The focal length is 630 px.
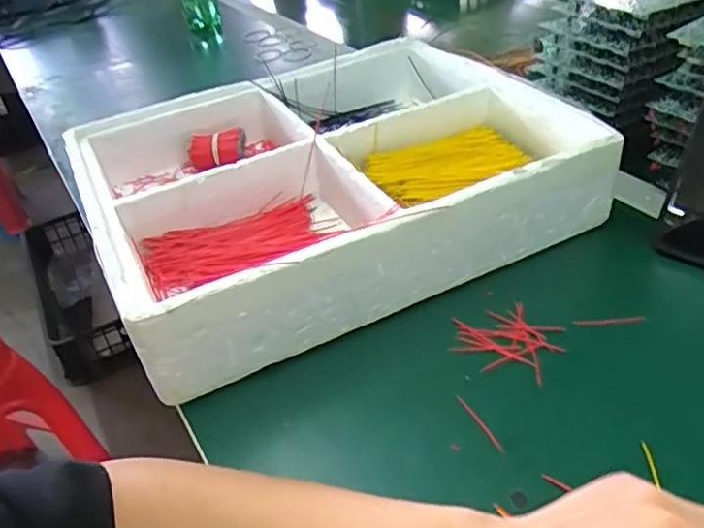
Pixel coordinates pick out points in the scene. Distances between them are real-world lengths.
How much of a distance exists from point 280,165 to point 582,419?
0.310 m

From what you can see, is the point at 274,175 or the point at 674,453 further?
the point at 274,175

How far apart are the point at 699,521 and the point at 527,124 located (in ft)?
1.278

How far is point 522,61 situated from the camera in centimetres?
79.7

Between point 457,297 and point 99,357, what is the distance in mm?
1335

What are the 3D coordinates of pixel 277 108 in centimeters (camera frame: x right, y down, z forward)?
(-7.0, -14.6, 59.6)

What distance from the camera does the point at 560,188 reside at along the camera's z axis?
458mm

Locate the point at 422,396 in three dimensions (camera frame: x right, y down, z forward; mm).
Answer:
(44, 83, 388)

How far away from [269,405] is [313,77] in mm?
374

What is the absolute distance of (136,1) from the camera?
1.404 meters

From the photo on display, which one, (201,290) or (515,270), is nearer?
(201,290)

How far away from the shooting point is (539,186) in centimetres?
44.6

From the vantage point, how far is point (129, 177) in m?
0.620

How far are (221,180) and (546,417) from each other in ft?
1.003

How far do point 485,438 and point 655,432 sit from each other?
94mm

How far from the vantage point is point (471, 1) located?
1512 mm

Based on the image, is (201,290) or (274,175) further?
(274,175)

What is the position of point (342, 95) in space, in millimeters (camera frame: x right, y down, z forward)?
(-10, -179, 673)

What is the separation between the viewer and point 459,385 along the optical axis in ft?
1.293

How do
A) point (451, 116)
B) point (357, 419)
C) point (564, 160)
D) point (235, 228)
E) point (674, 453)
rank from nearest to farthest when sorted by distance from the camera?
1. point (674, 453)
2. point (357, 419)
3. point (564, 160)
4. point (235, 228)
5. point (451, 116)

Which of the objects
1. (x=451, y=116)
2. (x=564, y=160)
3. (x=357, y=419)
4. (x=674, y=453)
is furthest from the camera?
(x=451, y=116)

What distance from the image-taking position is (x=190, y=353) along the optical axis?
0.387 meters

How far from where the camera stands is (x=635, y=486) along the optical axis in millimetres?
237
